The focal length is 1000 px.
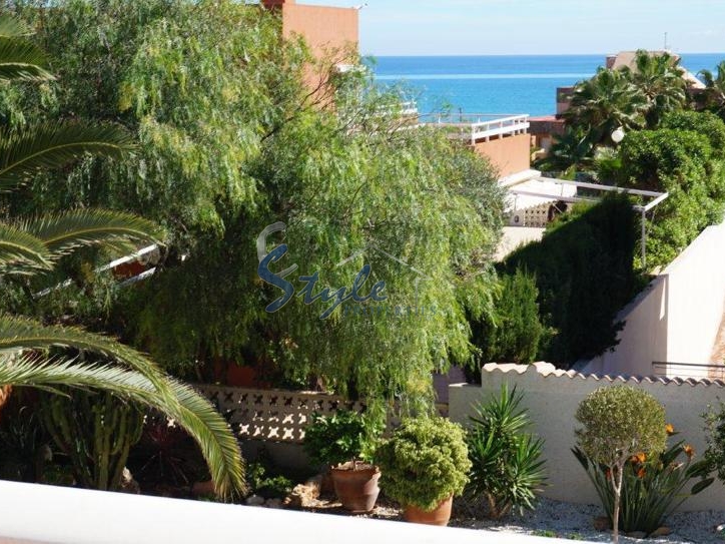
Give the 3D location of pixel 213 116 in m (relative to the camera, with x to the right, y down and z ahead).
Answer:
(-1.41, -1.47, 9.44)

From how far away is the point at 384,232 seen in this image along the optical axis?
9.83 metres

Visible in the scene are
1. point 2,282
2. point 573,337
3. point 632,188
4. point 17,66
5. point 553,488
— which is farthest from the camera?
point 632,188

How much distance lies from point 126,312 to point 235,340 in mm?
1351

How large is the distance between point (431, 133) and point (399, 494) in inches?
153

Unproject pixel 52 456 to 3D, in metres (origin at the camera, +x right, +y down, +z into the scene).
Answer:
(-3.45, 2.05, 11.04)

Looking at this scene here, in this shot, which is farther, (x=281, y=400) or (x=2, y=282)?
(x=281, y=400)

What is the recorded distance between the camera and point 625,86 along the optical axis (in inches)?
1620

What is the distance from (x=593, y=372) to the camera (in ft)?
48.2

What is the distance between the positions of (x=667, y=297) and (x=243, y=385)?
32.1 ft

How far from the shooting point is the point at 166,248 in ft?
34.1

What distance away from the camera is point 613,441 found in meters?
9.49

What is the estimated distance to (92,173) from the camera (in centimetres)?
920

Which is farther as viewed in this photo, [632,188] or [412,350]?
[632,188]

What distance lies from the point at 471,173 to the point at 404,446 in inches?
347

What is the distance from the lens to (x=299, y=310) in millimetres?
10030

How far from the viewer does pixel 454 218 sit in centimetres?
1035

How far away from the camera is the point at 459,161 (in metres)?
15.1

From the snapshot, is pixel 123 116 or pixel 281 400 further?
pixel 281 400

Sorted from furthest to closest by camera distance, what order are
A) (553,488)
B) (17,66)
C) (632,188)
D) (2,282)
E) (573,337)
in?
(632,188) → (573,337) → (553,488) → (2,282) → (17,66)

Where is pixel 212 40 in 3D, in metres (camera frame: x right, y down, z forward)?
(-1.48, -2.29, 9.85)

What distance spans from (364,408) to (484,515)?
1.89 m

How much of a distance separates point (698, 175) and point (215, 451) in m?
21.2
